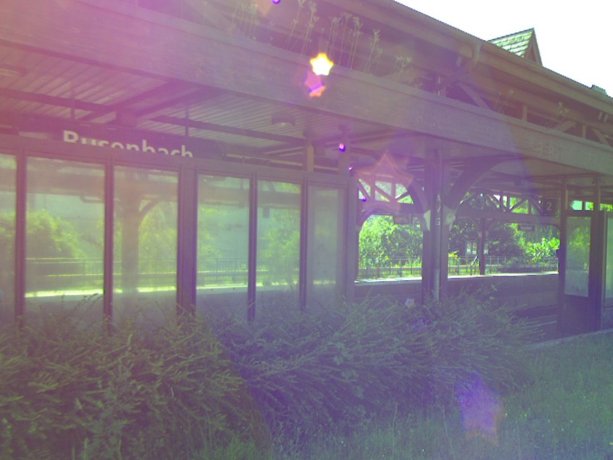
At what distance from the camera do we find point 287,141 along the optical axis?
25.5ft

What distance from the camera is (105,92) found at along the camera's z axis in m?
5.51

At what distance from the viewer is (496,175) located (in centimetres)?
1081

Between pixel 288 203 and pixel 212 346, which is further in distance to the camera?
pixel 212 346

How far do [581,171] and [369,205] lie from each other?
50.2ft

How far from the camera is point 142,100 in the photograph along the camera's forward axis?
6.00m

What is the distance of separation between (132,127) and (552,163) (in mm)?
6259

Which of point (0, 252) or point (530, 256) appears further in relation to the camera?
point (530, 256)

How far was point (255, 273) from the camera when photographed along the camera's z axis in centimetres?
544

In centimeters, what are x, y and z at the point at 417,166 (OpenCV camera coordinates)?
(194, -107, 974)

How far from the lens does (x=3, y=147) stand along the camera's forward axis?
169 inches

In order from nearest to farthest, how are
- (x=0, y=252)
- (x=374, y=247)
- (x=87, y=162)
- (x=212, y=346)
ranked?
(x=0, y=252) < (x=87, y=162) < (x=212, y=346) < (x=374, y=247)

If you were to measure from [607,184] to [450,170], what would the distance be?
3936mm

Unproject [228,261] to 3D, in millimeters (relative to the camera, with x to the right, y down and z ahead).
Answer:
(-688, 280, 5327)

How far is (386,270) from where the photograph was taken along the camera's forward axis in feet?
97.2

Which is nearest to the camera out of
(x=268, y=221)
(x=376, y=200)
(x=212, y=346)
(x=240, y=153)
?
(x=268, y=221)

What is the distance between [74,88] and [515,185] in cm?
1010

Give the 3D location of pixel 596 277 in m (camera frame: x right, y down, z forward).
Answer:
(5.40, 0.84, 10.00)

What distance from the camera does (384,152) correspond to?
27.5 feet

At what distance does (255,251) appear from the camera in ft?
17.9

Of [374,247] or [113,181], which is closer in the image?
[113,181]

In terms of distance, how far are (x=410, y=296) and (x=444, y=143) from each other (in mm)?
2373

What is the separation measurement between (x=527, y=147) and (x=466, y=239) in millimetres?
32652
